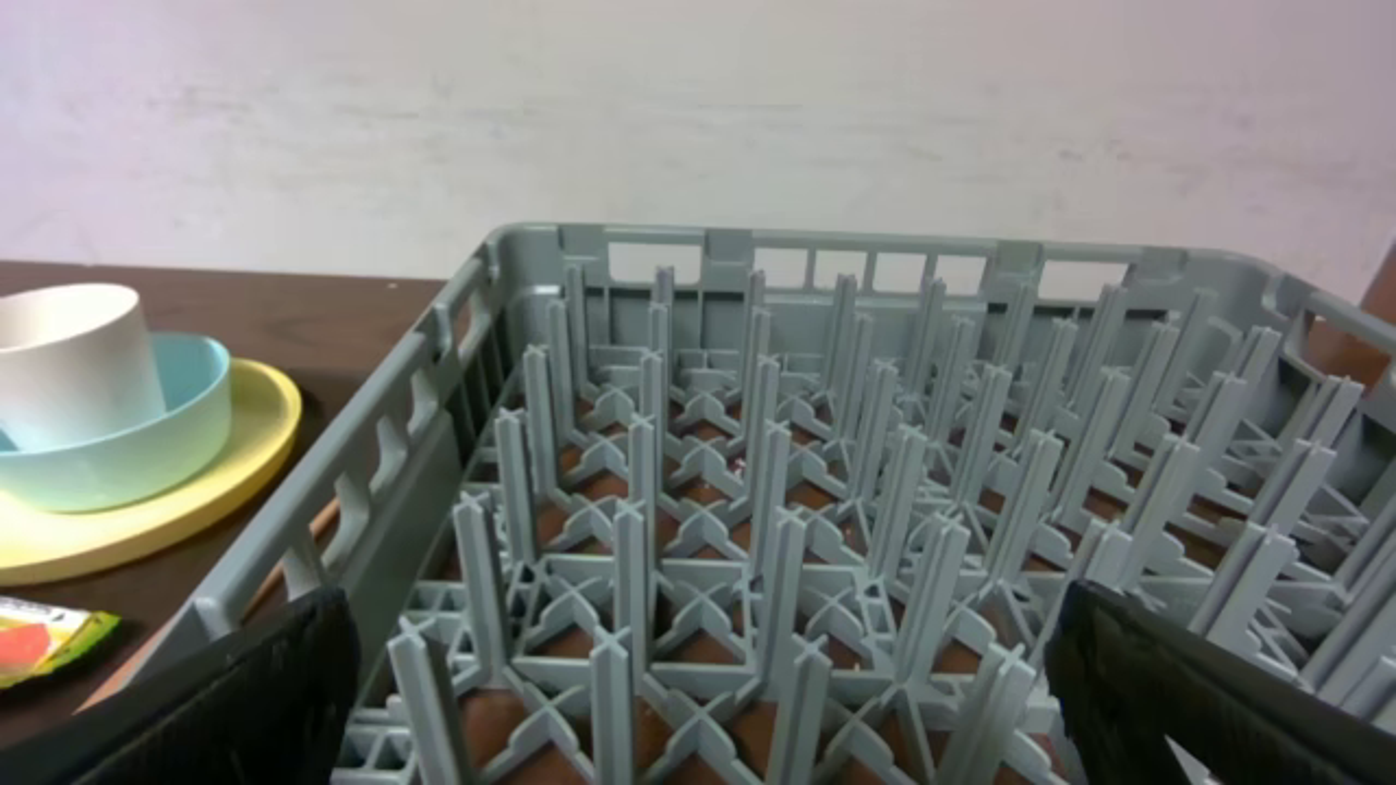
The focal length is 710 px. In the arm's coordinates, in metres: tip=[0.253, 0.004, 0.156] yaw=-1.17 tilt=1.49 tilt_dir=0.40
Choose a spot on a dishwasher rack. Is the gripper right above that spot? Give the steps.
Dishwasher rack: pixel (720, 439)
Where the gripper would land: below the picture
Gap right in the picture ≈ 0.015 m
Gap up in the picture ≈ 0.263 m
Picture right, in the arm's axes = (cos(yaw), sin(yaw)) = (cos(-1.17), sin(-1.17)) = (0.390, -0.921)
Picture up, in the arm's axes = (-sin(yaw), cos(yaw)) = (0.921, 0.390)
Move = gap right · picture right + gap up · picture up = 0.015 · (0.390, -0.921) + 0.263 · (0.921, 0.390) = (0.248, 0.089) m
New position = tip + move = (0.253, 0.004) + (0.248, 0.089) = (0.501, 0.093) m
Length of the move = √(0.248² + 0.089²) = 0.263 m
Lined up (within 0.02 m)? 0.263 ≥ 0.02, so no
